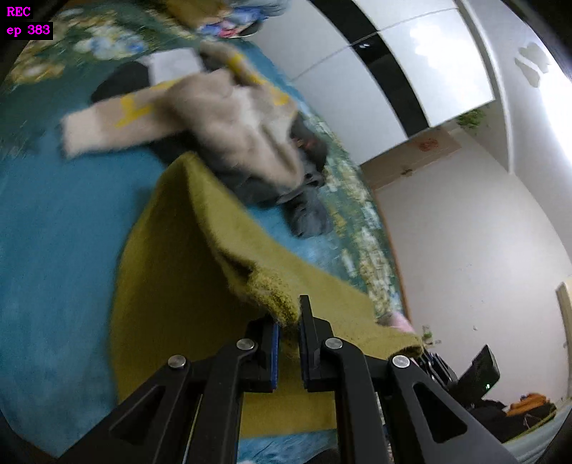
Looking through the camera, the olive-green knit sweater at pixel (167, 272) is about 20.0 cm away.
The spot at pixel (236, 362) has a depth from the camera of 7.1 cm.
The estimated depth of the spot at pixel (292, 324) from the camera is 10.3 cm.
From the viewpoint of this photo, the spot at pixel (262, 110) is 35.7 cm away.
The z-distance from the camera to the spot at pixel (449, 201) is 226.4 cm.
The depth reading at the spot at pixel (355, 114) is 159.8 cm.
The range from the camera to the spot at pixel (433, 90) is 124.8 cm.
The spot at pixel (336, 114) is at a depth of 161.9 cm.
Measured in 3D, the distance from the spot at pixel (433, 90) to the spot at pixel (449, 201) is 154.1 cm.
